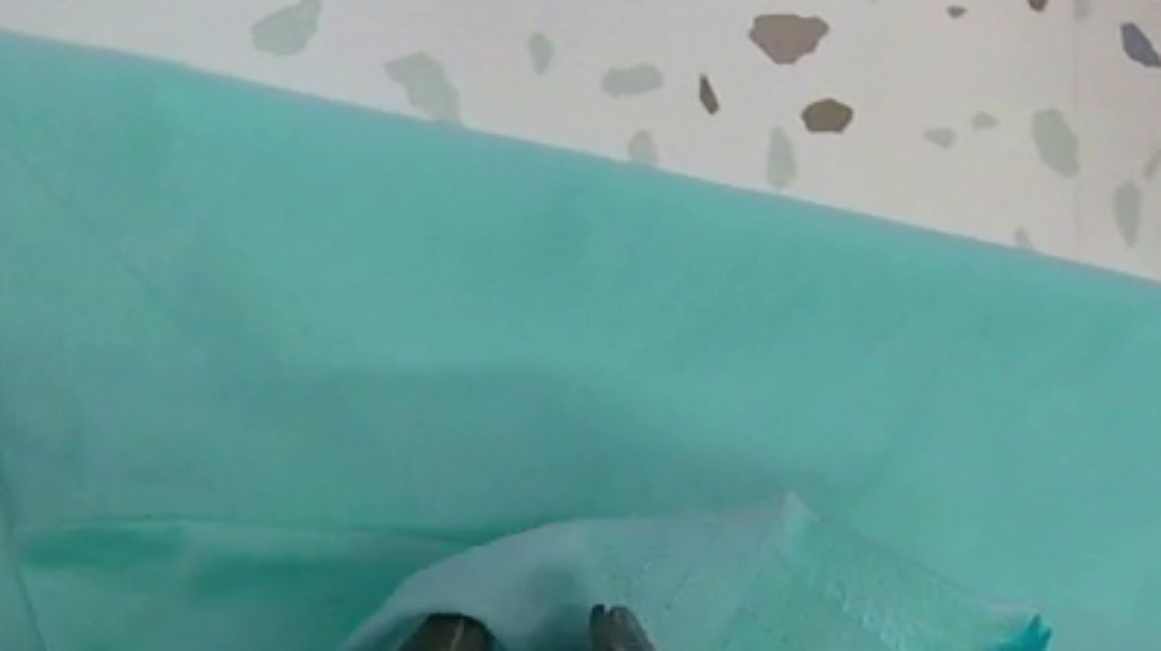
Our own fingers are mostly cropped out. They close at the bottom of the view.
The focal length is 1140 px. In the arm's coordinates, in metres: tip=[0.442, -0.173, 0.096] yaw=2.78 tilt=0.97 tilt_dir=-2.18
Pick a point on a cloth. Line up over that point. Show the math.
Cloth: at (220, 378)
Spot straight below the gripper: (419, 596)
Error right in the image ≈ -0.038 m
Error up in the image ≈ 0.040 m
Image right, in the arm's axes = (cos(yaw), sin(yaw)) = (cos(2.78), sin(2.78)) = (-0.935, 0.354)
Image up, in the arm's axes = (-sin(yaw), cos(yaw)) = (-0.354, -0.935)
Move = error right × image right + error up × image up = -0.038 × (-0.935, 0.354) + 0.040 × (-0.354, -0.935) = (0.021, -0.051) m
Goal = tip + move = (0.442, -0.173) + (0.021, -0.051) = (0.463, -0.224) m
Distance to move = √(0.021² + (-0.051)²) = 0.055 m
Lined up before the move (within 0.02 m)? 0.055 ≥ 0.02, so no
